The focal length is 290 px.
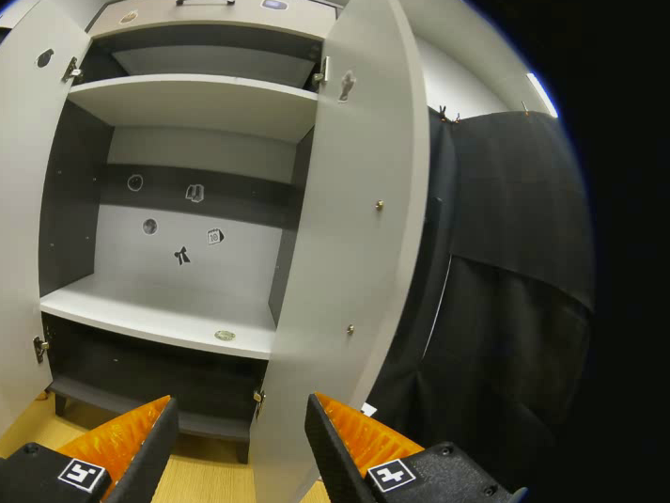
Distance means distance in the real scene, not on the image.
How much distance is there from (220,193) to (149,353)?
1.738 feet

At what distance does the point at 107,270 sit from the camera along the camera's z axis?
58.4cm

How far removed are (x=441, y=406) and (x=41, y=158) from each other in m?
1.570

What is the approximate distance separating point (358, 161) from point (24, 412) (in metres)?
0.942

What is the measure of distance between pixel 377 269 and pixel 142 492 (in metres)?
0.215

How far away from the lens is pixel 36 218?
29.9cm

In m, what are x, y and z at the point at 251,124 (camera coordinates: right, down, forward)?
(-0.159, -0.347, 0.582)

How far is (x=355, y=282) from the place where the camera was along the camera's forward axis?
0.251 meters

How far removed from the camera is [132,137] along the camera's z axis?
22.40 inches

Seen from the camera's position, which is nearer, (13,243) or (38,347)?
(13,243)

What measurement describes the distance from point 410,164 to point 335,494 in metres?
0.225

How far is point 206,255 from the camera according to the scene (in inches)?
26.53

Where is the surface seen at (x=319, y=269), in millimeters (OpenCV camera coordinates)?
(-18, 24, 342)

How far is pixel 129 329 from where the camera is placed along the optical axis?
0.389 m

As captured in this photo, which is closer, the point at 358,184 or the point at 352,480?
the point at 352,480

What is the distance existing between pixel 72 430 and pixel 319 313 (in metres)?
0.685

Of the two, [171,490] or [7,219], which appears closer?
[7,219]

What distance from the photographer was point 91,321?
14.42 inches

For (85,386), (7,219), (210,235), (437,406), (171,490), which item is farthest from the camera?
(437,406)

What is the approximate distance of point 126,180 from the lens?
1.909 feet

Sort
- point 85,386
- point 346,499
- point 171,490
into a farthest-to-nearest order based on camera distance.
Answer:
point 85,386
point 171,490
point 346,499

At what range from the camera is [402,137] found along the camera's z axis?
207 millimetres

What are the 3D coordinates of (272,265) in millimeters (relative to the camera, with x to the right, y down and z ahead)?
(-162, 42, 732)
